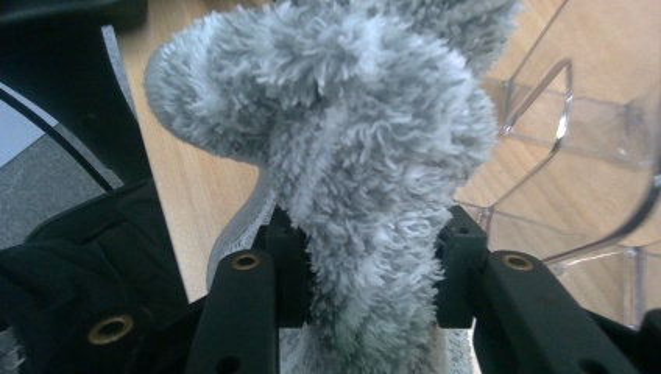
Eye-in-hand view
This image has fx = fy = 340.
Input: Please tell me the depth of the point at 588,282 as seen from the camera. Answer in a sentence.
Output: I'd estimate 7.3 inches.
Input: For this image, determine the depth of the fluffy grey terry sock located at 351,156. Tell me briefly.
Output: Close to 2.7 inches.
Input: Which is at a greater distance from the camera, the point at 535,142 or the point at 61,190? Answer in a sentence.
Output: The point at 61,190 lies farther out.
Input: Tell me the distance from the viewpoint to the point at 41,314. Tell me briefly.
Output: Maybe 9.2 inches.
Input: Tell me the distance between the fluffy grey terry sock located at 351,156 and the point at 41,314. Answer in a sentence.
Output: I get 11.0 inches.
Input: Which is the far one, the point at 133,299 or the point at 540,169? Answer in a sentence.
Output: That would be the point at 133,299.
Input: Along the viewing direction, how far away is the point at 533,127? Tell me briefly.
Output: Roughly 8.8 inches from the viewpoint.
